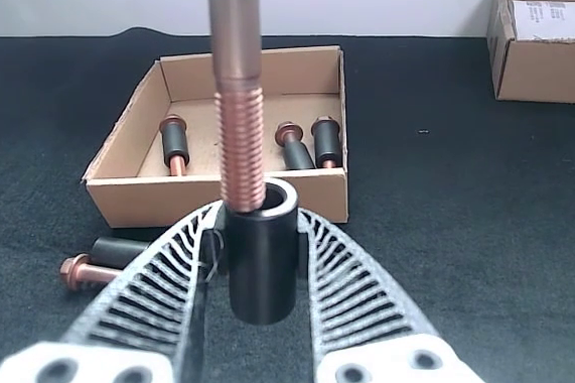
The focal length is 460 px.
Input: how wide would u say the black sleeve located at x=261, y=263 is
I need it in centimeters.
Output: 2.0
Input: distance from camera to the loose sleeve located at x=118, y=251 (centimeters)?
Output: 26.4
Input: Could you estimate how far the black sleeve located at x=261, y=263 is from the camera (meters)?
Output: 0.116
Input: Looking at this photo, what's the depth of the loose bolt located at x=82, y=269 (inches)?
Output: 10.4
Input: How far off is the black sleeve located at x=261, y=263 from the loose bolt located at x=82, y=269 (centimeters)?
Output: 18.7
